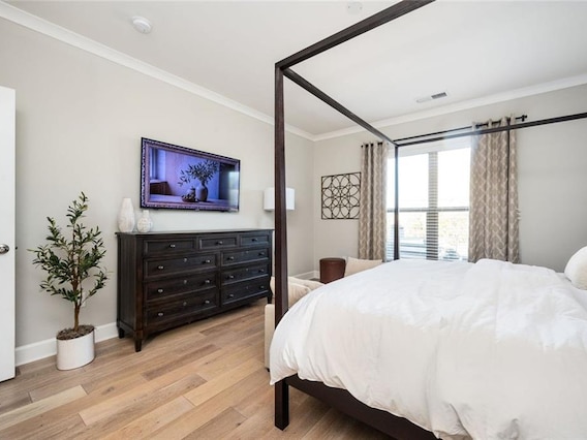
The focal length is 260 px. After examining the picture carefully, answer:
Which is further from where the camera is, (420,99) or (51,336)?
(420,99)

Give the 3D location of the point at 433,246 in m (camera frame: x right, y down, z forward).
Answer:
(2.02, 0.38, 3.71)

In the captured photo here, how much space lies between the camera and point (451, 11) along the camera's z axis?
77.1 inches

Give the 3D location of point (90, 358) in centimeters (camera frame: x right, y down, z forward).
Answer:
(-161, 111, 220)

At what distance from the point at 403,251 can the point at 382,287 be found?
2.66 meters

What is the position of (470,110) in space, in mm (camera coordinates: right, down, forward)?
(2355, -1457, 3388)

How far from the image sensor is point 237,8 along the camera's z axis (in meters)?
2.03

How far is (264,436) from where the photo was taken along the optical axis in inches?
55.4

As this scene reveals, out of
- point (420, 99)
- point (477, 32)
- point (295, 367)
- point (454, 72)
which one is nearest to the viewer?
point (295, 367)

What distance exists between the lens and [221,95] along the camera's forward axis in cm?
347

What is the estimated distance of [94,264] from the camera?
7.36 ft

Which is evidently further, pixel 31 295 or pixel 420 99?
pixel 420 99

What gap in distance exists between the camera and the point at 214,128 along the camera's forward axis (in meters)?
3.48

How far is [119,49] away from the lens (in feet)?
8.44

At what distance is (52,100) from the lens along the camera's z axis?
91.8 inches

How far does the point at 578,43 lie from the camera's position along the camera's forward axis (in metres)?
2.24

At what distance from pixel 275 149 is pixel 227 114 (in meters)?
2.43

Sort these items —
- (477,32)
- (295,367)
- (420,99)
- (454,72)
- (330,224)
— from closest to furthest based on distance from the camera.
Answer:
(295,367) < (477,32) < (454,72) < (420,99) < (330,224)

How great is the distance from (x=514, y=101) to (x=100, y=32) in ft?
14.5

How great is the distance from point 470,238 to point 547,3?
236 cm

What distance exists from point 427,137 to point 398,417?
11.8ft

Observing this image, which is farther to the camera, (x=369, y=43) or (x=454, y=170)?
(x=454, y=170)

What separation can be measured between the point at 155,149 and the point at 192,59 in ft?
3.22
